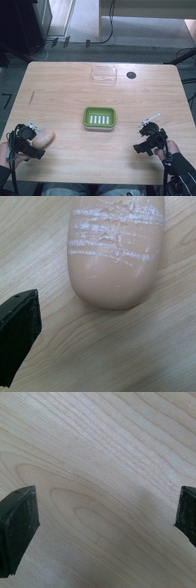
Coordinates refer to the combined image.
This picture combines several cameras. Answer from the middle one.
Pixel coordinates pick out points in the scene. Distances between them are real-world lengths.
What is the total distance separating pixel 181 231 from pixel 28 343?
0.387 ft

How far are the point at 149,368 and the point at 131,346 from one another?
0.068 ft

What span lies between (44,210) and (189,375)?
0.527ft

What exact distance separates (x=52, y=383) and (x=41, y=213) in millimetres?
129

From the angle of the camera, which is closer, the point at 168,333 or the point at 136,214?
the point at 136,214

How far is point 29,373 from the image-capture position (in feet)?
0.461

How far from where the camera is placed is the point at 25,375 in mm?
141

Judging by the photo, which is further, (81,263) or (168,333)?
(168,333)

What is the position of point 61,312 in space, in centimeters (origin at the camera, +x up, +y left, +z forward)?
(-1.4, 2.7, 13.4)

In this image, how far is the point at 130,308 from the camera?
12.8 cm

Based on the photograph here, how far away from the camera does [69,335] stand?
135 millimetres

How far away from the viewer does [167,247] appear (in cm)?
12.2

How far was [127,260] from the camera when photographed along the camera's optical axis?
99mm

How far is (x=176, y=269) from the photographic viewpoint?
0.402ft

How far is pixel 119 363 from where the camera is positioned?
132mm

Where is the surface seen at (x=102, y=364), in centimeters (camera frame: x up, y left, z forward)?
(-5.3, -0.3, 13.4)
